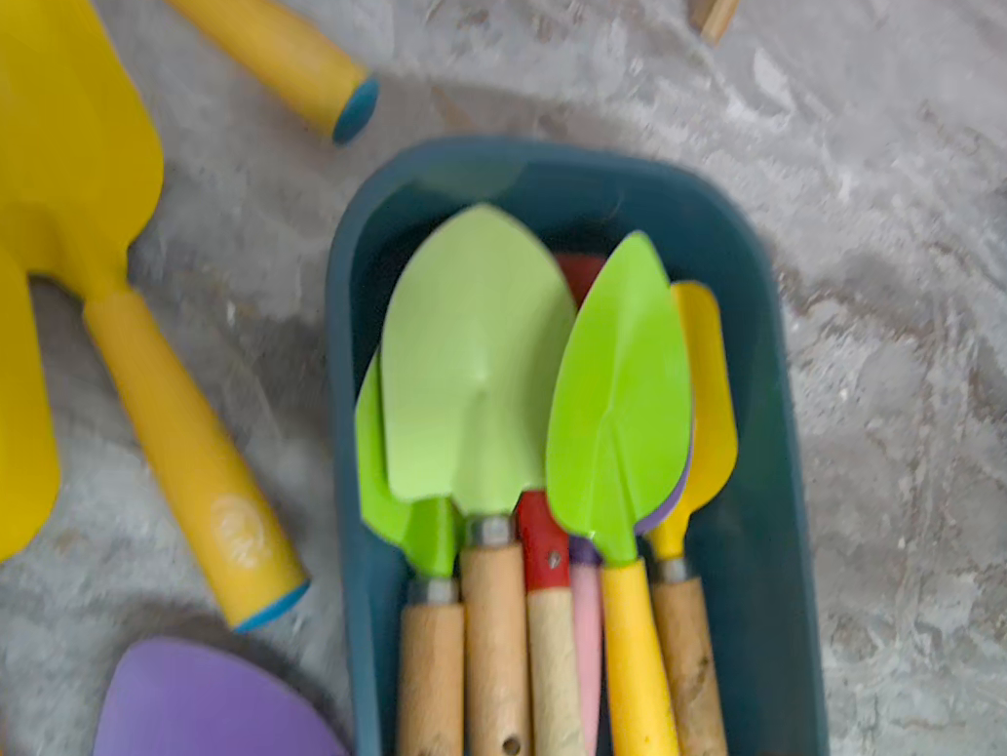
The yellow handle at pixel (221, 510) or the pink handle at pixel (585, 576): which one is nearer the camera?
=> yellow handle
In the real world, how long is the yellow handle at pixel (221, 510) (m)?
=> 0.100
